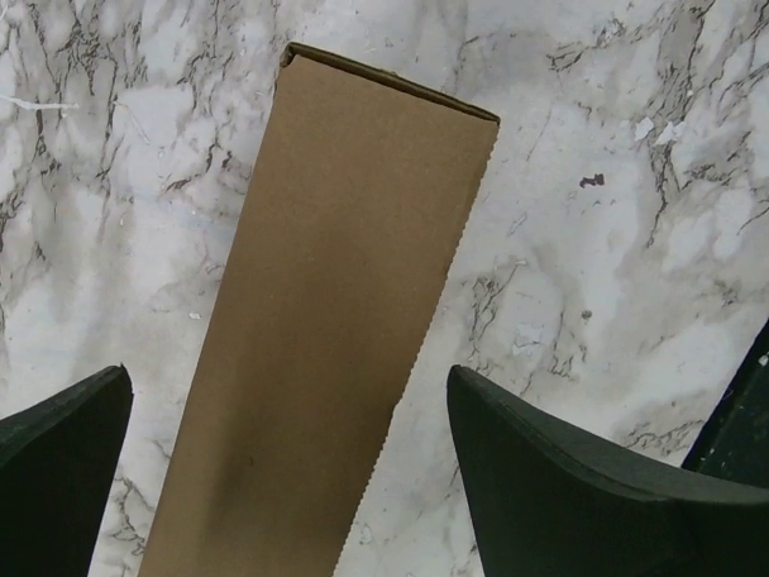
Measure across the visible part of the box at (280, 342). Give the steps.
True size: about 4.8 cm
Edge pixels: (210, 323), (407, 379)
Size in pixels = sqrt((407 - 210)^2 + (379 - 323)^2) = 205 px
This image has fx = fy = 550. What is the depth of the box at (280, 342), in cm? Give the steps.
Depth = focal length * true size / size in pixels = 550 * 4.8 / 205 = 12.9 cm
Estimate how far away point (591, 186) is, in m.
0.212
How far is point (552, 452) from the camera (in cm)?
8.8
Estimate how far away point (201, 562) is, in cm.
14.4
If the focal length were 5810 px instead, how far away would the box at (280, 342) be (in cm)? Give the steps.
Depth = focal length * true size / size in pixels = 5810 * 4.8 / 205 = 136.0 cm
